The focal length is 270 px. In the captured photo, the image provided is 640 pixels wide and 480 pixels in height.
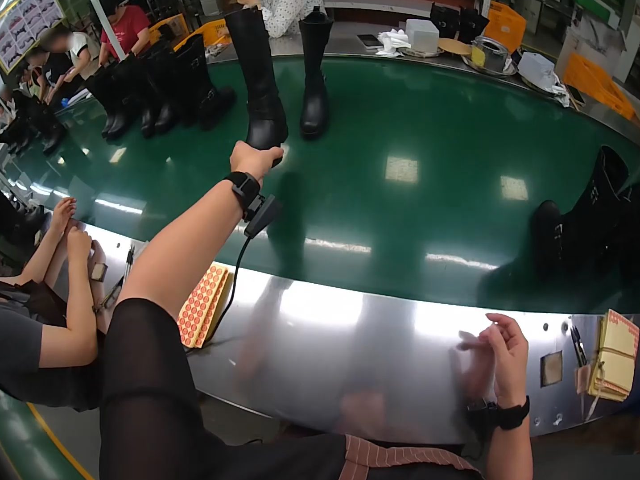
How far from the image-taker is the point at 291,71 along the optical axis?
1205mm

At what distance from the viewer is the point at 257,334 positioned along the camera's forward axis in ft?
1.795

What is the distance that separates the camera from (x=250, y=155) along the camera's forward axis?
0.394 meters

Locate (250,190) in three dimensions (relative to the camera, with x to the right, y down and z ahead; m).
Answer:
(-0.098, -0.069, 0.372)

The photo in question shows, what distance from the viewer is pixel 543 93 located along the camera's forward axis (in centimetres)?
69.3

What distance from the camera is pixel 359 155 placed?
1723mm

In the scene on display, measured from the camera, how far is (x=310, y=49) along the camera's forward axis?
52.8 cm

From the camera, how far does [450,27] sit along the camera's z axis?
2.535 ft

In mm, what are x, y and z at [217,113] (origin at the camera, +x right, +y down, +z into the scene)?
(-325, -394, 750)

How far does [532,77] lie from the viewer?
67.9 cm

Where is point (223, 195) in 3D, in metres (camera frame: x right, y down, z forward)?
(-0.125, -0.057, 0.337)

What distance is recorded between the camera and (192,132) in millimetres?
772
